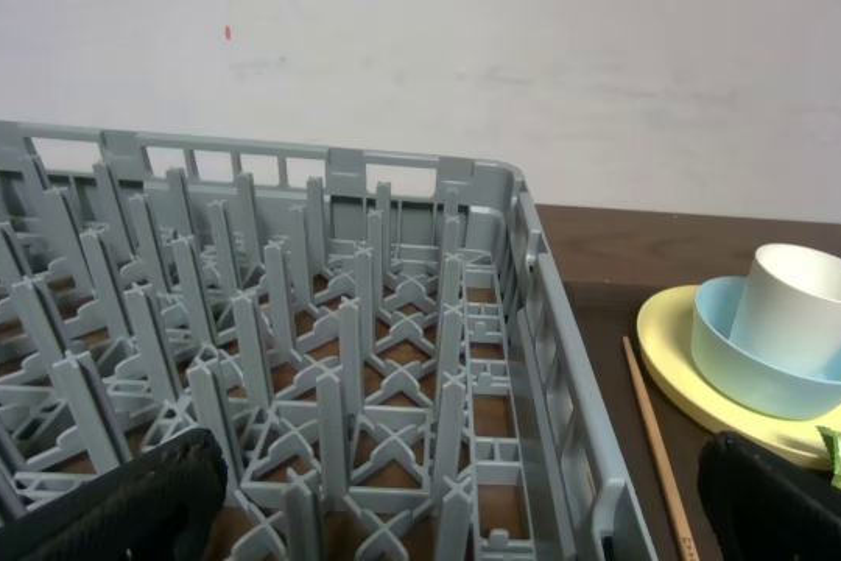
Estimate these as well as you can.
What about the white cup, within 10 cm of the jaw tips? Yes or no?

no

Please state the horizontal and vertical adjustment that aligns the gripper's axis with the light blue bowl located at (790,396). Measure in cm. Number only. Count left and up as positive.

[-21.2, -13.4]

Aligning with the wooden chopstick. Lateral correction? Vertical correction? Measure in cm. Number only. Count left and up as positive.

[-11.9, -15.7]

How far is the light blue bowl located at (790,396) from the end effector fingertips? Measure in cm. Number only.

31.1

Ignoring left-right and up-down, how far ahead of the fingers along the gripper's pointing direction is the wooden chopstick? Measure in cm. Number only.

11.7

